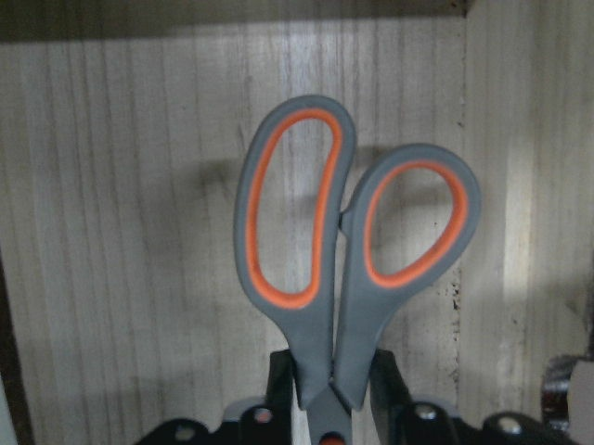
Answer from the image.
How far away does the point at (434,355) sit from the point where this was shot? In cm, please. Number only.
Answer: 19.2
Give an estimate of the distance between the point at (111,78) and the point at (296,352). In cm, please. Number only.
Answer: 13.0
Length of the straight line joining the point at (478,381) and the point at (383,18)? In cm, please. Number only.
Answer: 15.0
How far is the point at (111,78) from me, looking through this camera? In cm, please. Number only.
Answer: 17.4
